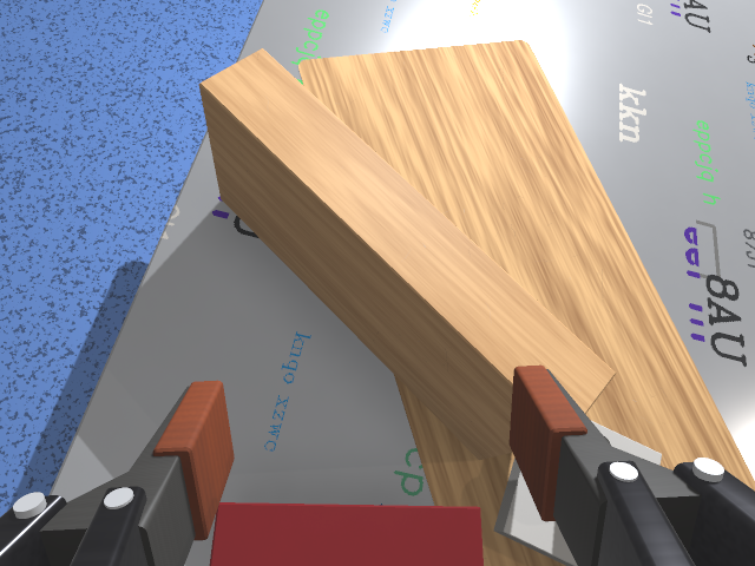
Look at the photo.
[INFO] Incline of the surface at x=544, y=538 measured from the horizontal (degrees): 0
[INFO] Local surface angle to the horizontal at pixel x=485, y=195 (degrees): 0
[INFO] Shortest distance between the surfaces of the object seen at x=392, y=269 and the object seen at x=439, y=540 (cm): 4.2
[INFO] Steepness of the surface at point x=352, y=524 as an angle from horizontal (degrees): 0
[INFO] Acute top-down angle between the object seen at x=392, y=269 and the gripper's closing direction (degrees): 47
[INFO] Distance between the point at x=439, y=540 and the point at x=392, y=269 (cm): 12.0
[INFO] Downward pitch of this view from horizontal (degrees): 65
